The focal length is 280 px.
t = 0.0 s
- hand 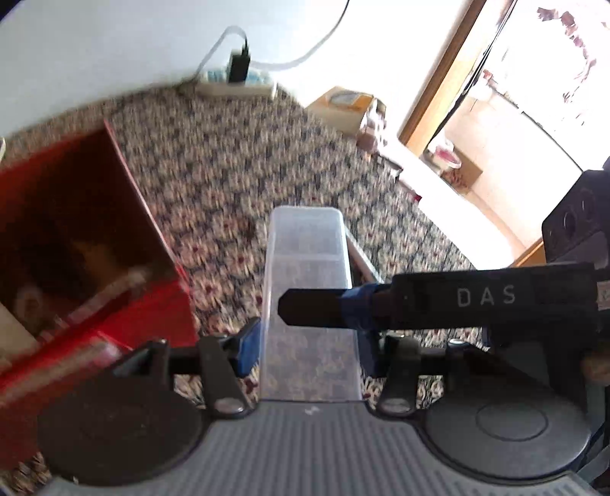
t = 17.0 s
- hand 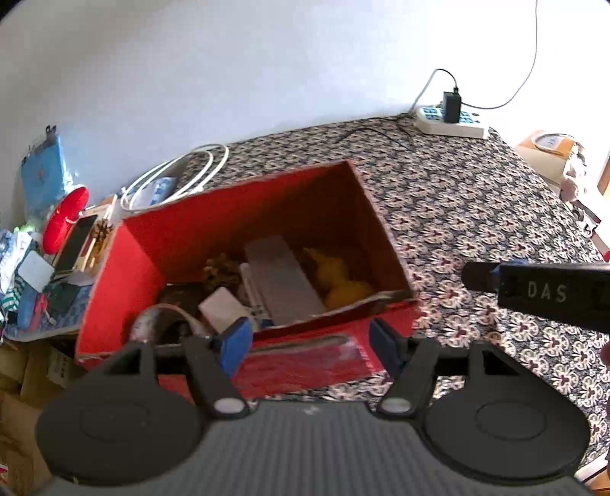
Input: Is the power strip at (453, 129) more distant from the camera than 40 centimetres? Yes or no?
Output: Yes
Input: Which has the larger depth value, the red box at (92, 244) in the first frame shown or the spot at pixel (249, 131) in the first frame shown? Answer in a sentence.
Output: Of the red box at (92, 244) in the first frame shown and the spot at pixel (249, 131) in the first frame shown, the more remote from the camera is the spot at pixel (249, 131) in the first frame shown.
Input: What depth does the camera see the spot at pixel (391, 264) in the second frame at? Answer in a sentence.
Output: From the lens, the spot at pixel (391, 264) in the second frame is about 22.1 centimetres away.
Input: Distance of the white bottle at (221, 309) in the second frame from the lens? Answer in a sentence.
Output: The depth at the white bottle at (221, 309) in the second frame is 29.9 centimetres.
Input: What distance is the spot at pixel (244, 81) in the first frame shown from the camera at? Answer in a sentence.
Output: The spot at pixel (244, 81) in the first frame shown is at a depth of 49.3 centimetres.
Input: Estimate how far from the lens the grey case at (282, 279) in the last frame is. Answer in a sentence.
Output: The camera sees the grey case at (282, 279) in the last frame at a depth of 30.7 centimetres.
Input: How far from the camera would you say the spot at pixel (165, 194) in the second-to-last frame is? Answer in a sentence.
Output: The spot at pixel (165, 194) in the second-to-last frame appears at a camera distance of 31.4 centimetres.
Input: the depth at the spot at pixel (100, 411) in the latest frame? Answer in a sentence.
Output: Looking through the camera, the spot at pixel (100, 411) in the latest frame is about 4.5 centimetres away.
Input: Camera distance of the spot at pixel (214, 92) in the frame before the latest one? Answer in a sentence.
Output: The z-distance from the camera to the spot at pixel (214, 92) in the frame before the latest one is 48.6 centimetres.
